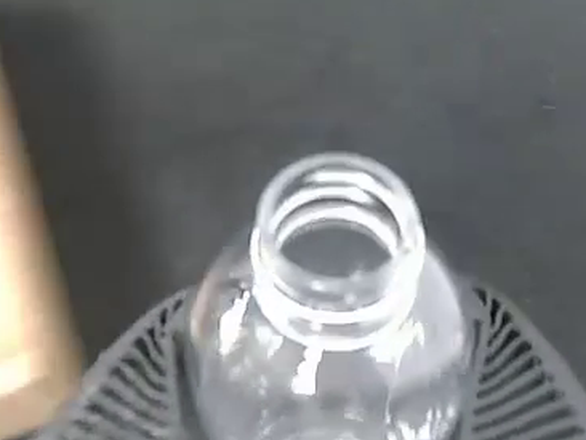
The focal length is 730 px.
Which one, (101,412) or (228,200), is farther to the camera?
(228,200)

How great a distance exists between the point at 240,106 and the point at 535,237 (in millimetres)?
107

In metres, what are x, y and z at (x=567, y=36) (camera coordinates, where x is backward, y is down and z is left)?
(-0.254, -0.067, -0.100)

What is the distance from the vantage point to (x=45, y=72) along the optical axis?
0.809ft

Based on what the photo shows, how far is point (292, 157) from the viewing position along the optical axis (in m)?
0.24

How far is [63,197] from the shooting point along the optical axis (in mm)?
234

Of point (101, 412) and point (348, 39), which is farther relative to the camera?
point (348, 39)

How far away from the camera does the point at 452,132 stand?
243 mm

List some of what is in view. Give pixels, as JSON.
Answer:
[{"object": "clear bottle", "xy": [337, 420]}]

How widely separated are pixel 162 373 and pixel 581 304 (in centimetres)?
16.0

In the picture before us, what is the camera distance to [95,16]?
25.3 cm

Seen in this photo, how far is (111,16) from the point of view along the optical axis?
253mm

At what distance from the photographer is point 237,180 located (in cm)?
23.7

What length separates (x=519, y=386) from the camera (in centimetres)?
10.0

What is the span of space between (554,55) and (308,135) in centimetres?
9.5

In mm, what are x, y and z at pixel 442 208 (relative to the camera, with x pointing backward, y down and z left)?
(-235, -4, -49)

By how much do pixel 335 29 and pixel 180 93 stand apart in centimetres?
5.8
